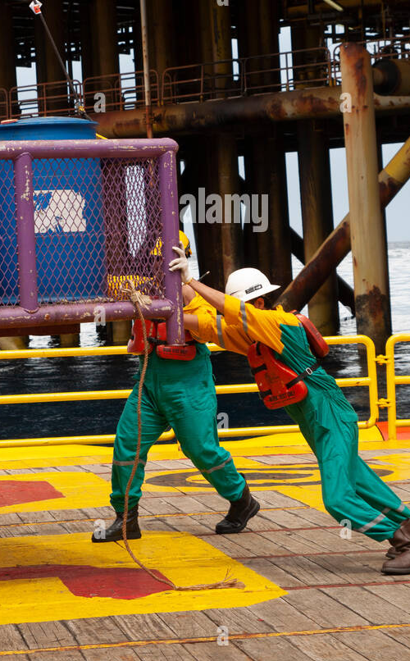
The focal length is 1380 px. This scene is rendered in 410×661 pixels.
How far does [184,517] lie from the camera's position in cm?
931

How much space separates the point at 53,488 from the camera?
35.4 feet

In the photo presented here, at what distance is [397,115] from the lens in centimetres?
3656

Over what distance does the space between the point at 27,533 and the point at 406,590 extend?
287 centimetres

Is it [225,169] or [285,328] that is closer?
[285,328]

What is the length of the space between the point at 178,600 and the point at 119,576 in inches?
27.6

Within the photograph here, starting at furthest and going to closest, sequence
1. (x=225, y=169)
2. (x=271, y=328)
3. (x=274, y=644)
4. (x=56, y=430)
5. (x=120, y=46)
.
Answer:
(x=120, y=46) > (x=225, y=169) > (x=56, y=430) > (x=271, y=328) > (x=274, y=644)

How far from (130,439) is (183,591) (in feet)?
3.97

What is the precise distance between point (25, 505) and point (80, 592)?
2.79m

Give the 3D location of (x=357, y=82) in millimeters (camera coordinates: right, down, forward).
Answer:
(2770, -4513, 24817)

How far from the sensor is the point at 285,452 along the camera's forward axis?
40.0ft

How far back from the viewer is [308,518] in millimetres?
9128

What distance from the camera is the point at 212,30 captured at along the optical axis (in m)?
36.4

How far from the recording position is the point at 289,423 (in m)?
23.7

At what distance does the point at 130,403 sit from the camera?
26.6 feet

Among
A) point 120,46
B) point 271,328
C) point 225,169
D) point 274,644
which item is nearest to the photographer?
point 274,644

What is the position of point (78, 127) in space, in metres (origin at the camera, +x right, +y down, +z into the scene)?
(-0.68, -1.08, 7.32)

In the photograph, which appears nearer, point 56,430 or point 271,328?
point 271,328

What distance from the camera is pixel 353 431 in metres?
7.39

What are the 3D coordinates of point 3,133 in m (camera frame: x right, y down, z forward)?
(-1.08, -1.06, 7.34)

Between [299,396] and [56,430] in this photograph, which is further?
[56,430]

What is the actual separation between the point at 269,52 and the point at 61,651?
35.3 meters

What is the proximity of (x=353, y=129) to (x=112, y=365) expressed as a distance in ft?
37.9
